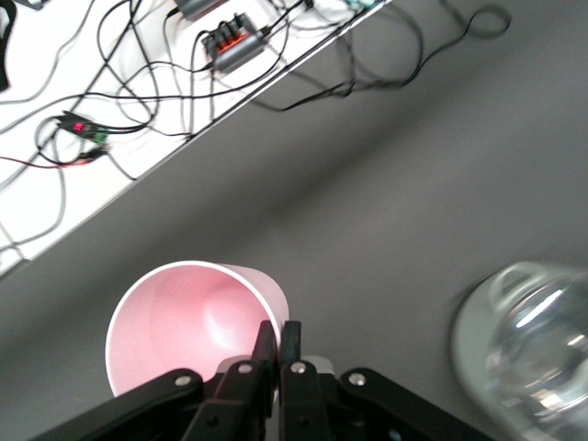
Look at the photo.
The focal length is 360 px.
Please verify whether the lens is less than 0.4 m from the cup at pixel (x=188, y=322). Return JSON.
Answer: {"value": true}
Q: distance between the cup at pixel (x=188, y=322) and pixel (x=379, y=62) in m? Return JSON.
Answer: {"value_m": 0.540}
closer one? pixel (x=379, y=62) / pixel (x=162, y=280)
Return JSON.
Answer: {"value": "pixel (x=162, y=280)"}
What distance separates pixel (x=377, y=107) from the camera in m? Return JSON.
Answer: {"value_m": 0.595}
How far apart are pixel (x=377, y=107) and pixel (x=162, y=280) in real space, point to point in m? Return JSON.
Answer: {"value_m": 0.502}
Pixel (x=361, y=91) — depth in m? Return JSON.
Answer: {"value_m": 0.597}
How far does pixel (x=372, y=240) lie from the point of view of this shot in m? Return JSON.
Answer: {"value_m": 0.587}
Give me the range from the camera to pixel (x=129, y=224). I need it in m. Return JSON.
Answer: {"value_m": 0.606}
